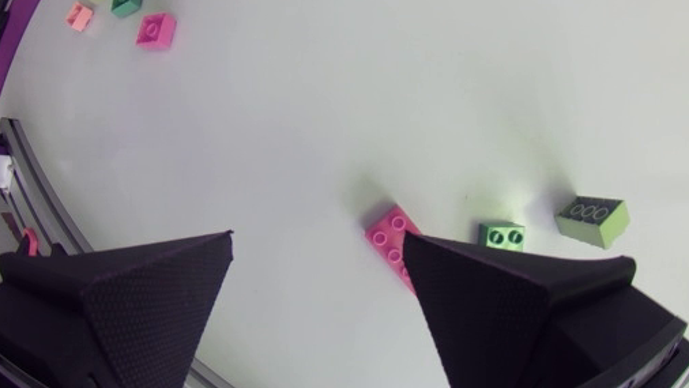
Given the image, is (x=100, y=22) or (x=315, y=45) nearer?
(x=315, y=45)

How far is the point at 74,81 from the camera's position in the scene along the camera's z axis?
0.830 feet

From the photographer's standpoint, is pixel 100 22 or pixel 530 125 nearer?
pixel 530 125

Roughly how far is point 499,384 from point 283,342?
0.217 meters

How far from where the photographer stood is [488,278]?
0.227 ft

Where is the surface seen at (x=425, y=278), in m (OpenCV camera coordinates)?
(0.028, 0.030, 0.104)

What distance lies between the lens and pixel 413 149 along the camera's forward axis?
0.728ft

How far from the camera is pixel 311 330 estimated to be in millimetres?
238

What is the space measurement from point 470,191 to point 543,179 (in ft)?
0.221

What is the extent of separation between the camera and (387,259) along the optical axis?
20.8cm

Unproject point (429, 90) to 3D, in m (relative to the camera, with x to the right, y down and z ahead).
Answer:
(0.065, -0.076, 0.218)

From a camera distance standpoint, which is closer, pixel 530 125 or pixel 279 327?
pixel 530 125

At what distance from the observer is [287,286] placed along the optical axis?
23.8 cm

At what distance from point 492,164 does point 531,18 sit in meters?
0.139

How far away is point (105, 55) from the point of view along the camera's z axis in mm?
246

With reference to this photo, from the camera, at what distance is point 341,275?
0.233 metres

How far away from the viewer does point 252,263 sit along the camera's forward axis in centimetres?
23.9

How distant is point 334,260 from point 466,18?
221 mm

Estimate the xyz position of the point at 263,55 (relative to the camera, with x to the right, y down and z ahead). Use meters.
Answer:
(-0.065, -0.112, 0.228)

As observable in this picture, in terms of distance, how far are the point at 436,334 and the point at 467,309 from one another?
2.4cm

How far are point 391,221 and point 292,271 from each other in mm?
89
